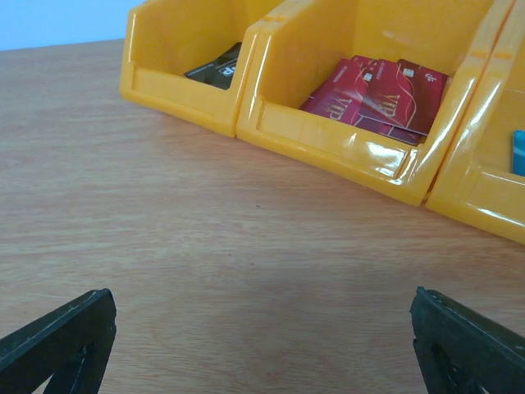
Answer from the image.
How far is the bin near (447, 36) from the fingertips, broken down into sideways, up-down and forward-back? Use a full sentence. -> Expressed in the hand's own frame, the displacement to the bin near (447, 36) is 14.3 cm to the right, 7.5 cm up and 20.7 cm forward.
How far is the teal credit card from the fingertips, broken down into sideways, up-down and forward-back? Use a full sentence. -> Expressed in the hand's own frame, the displacement to the teal credit card is 16.5 cm to the right, 1.0 cm up and 12.9 cm forward.
